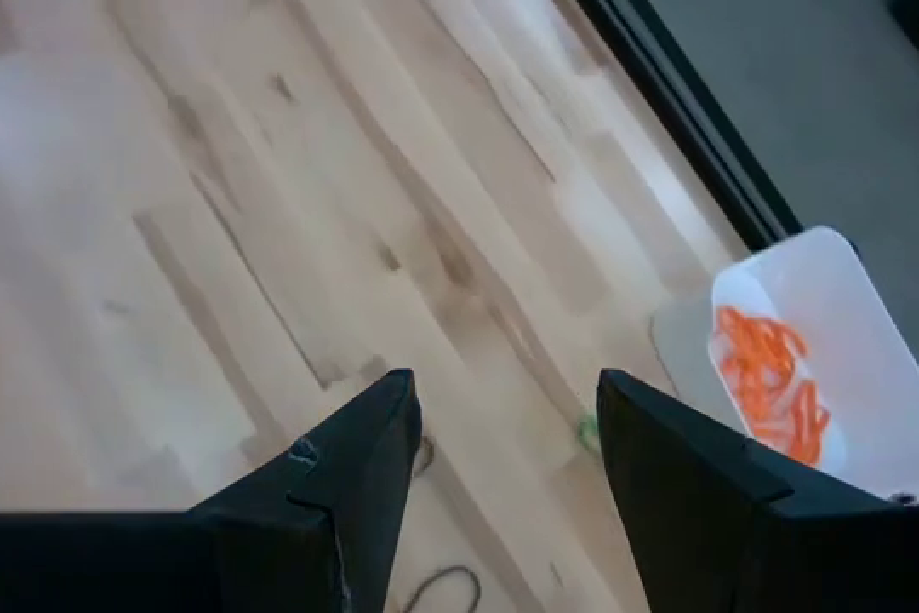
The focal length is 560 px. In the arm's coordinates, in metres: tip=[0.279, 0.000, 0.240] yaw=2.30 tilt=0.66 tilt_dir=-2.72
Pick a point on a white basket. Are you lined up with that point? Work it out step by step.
White basket: at (894, 448)
Going straight down, the gripper lands at: (388, 436)
Gap right in the image ~ 0.370 m
Gap up in the image ~ -0.006 m
Image right, in the arm's axes = (cos(yaw), sin(yaw)) = (cos(2.30), sin(2.30)) = (-0.666, 0.746)
Image up, in the arm's axes = (-sin(yaw), cos(yaw)) = (-0.746, -0.666)
Move = gap right * image right + gap up * image up = 0.370 * (-0.666, 0.746) + (-0.006) * (-0.746, -0.666) = (-0.242, 0.280) m
New position = tip + move = (0.279, 0.000) + (-0.242, 0.280) = (0.037, 0.280) m
Distance to move = sqrt((-0.242)**2 + 0.280**2) = 0.370 m
Lined up (within 0.02 m)? 0.370 >= 0.02, so no
